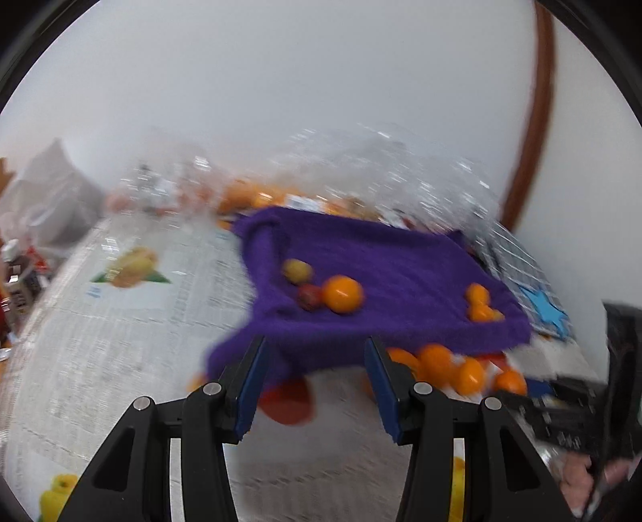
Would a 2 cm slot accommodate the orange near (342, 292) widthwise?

No

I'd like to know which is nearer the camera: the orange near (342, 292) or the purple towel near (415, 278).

The orange

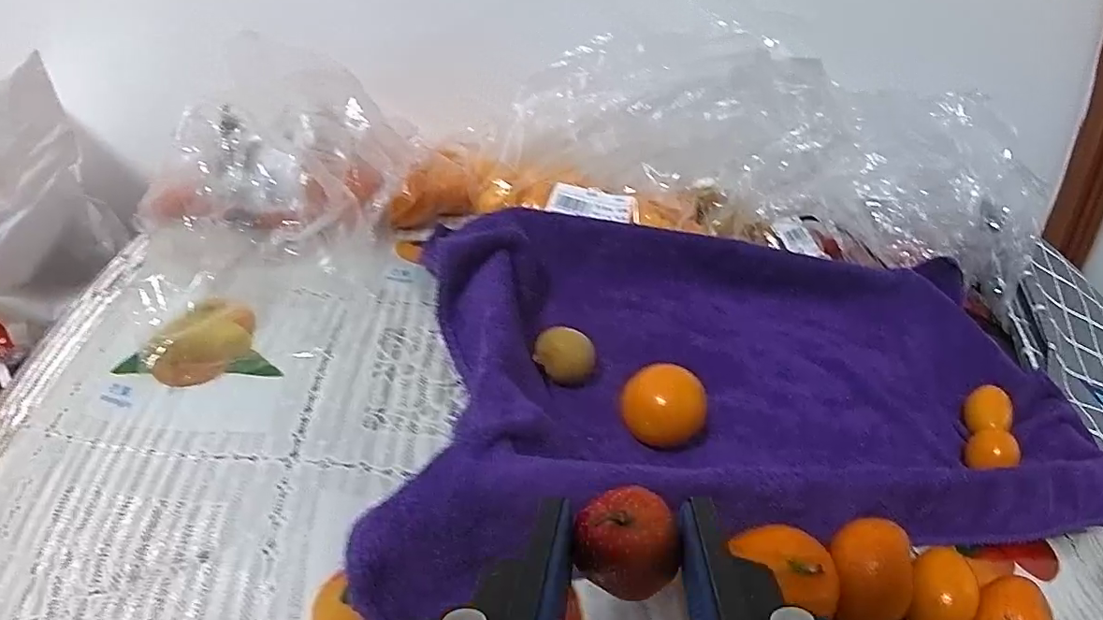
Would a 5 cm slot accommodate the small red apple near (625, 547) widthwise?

Yes

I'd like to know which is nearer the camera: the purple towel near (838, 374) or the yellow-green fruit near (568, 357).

The yellow-green fruit

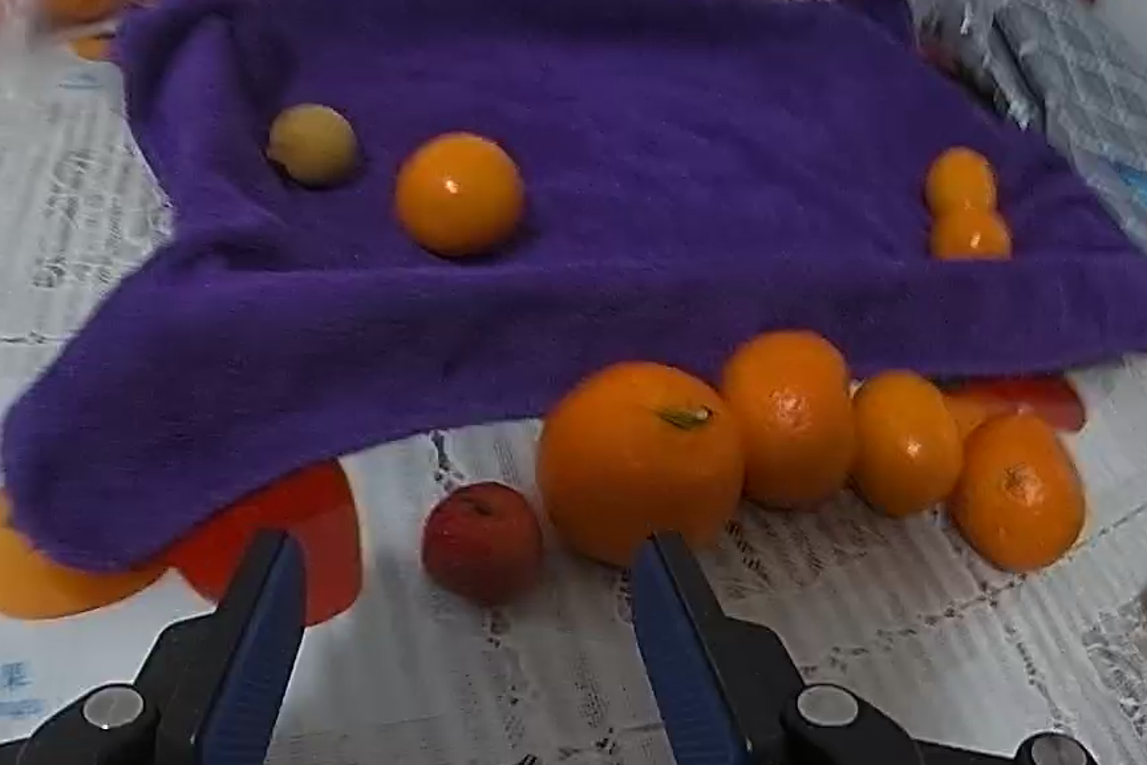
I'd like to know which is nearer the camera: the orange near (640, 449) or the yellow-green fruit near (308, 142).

The orange

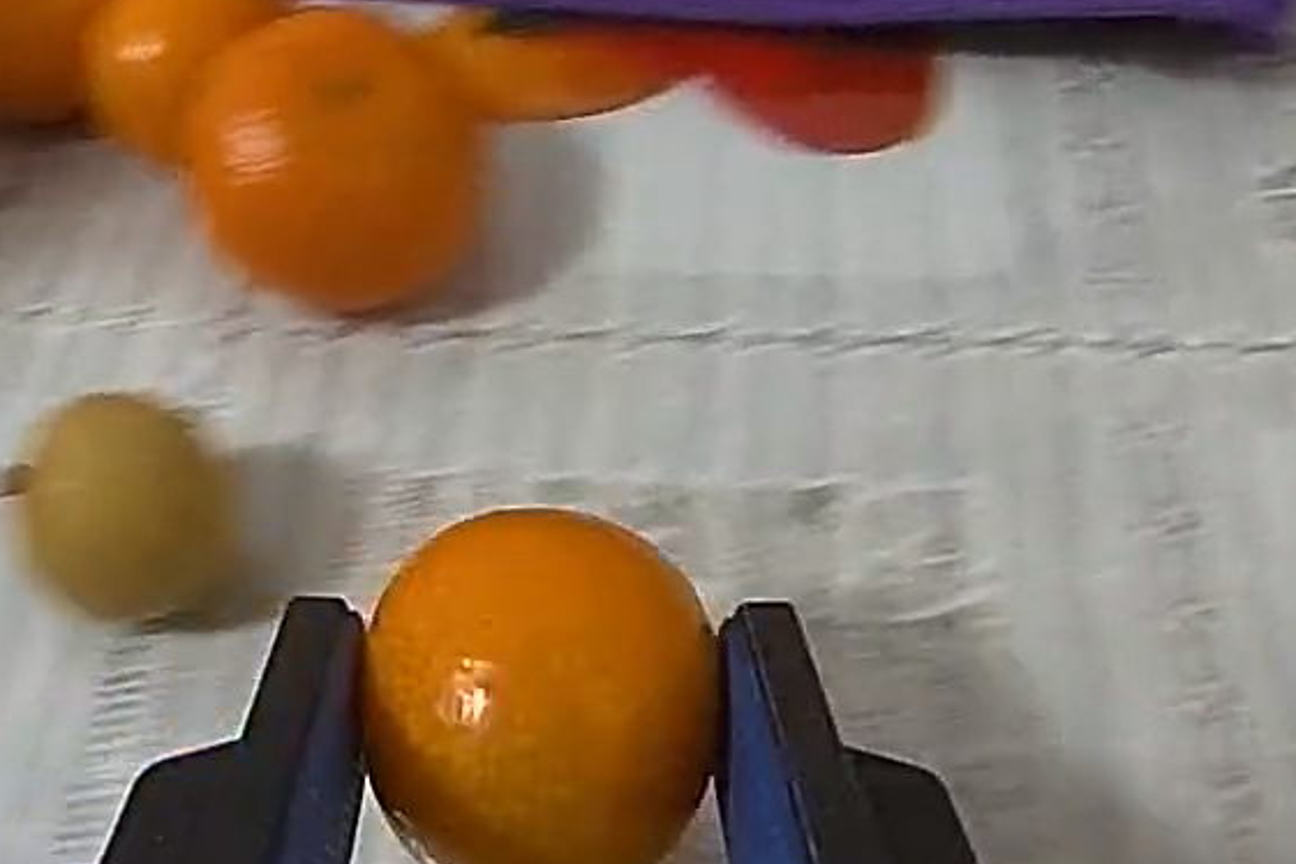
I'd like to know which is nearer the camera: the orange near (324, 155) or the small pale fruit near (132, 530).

The small pale fruit

